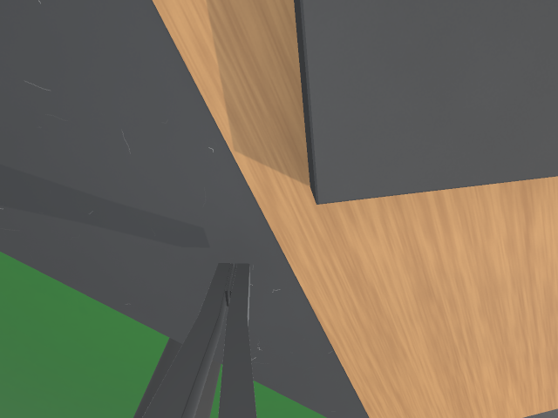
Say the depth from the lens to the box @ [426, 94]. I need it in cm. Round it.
9 centimetres from the camera.
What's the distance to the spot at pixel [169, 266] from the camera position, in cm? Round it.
Approximately 15 centimetres.
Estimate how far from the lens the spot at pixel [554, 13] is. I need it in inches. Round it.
3 inches, roughly.
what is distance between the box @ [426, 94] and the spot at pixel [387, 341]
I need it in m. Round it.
Roughly 0.14 metres.
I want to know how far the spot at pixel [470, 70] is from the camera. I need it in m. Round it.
Roughly 0.09 metres from the viewpoint.
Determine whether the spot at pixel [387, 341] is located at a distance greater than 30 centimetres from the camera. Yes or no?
no
